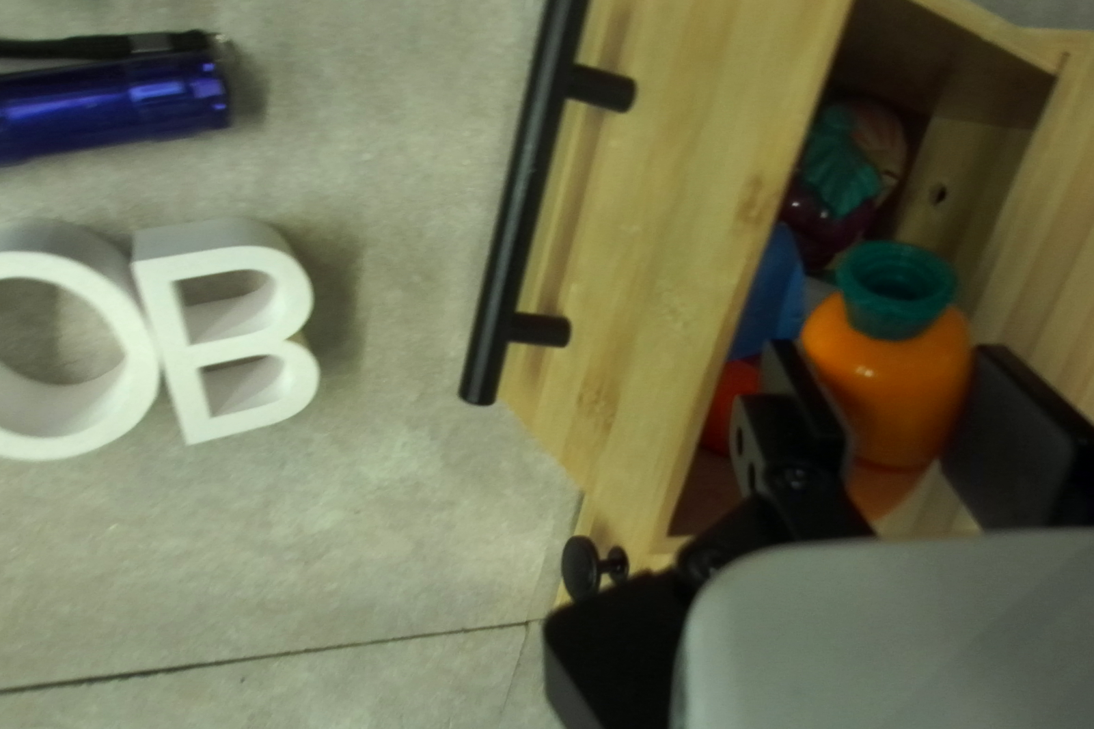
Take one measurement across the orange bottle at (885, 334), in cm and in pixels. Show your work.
Real size ≈ 4.8 cm
Edges: (858, 246), (927, 467)
Size in pixels = √((927 - 858)² + (467 - 246)²) = 232 px
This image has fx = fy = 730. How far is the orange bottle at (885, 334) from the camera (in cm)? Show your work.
Depth = focal length · real size / size in pixels = 730 · 4.8 / 232 = 15.1 cm
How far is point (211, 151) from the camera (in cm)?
24.8
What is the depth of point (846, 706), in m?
0.066
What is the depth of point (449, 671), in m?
0.392
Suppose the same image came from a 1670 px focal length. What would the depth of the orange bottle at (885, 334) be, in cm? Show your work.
Depth = focal length · real size / size in pixels = 1670 · 4.8 / 232 = 34.6 cm
